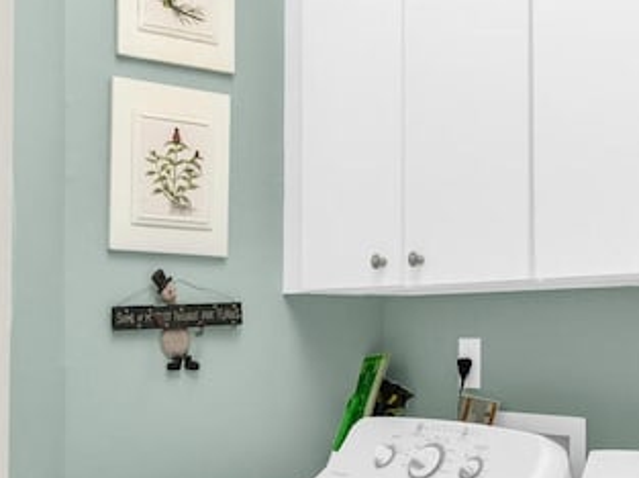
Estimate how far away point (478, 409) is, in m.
2.420
